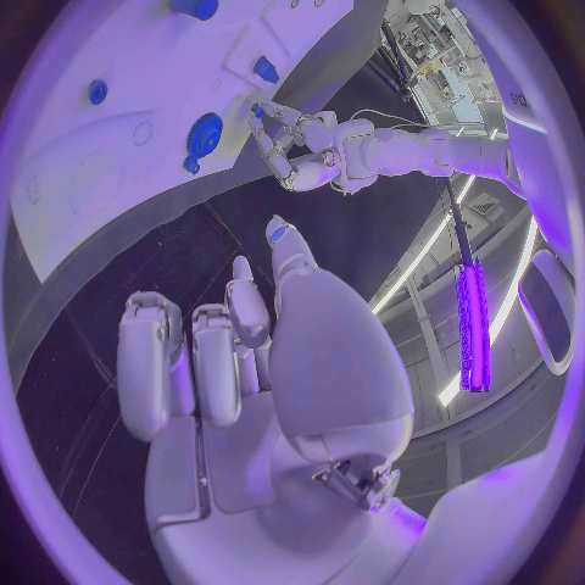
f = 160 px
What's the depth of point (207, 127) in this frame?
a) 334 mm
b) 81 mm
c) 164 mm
c

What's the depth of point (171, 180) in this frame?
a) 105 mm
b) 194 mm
b

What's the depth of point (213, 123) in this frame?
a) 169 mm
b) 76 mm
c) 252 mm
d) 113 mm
a

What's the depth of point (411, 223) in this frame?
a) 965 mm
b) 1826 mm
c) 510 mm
a

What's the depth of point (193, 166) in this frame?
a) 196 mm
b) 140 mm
a

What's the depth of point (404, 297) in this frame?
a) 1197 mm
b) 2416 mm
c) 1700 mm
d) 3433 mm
b

